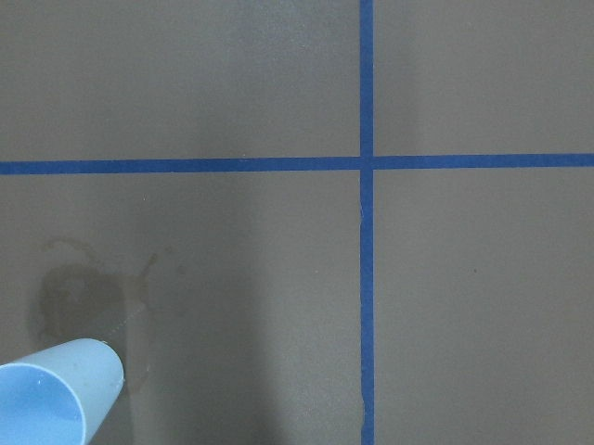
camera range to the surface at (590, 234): 13.0 inches
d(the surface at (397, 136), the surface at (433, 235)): 3.2 inches
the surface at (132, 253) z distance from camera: 13.0 inches
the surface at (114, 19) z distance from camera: 12.7 inches
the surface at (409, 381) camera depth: 13.2 inches
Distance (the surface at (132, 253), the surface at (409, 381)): 9.3 inches
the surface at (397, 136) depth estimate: 12.8 inches
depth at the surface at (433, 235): 13.0 inches
